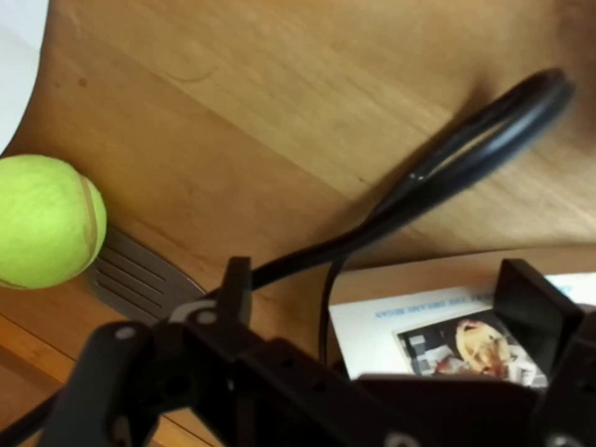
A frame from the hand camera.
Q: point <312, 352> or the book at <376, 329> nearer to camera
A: Comparing point <312, 352> with the book at <376, 329>, the nearer to the camera is the book at <376, 329>.
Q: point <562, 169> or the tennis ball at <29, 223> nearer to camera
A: Comparing point <562, 169> with the tennis ball at <29, 223>, the nearer to the camera is point <562, 169>.
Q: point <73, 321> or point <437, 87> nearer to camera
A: Comparing point <73, 321> with point <437, 87>, the nearer to the camera is point <437, 87>.
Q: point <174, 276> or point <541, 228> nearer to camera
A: Comparing point <174, 276> with point <541, 228>, the nearer to the camera is point <541, 228>.
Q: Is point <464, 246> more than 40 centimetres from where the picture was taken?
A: no
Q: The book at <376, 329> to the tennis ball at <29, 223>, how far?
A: From the book at <376, 329> to the tennis ball at <29, 223> it is 14.5 centimetres.
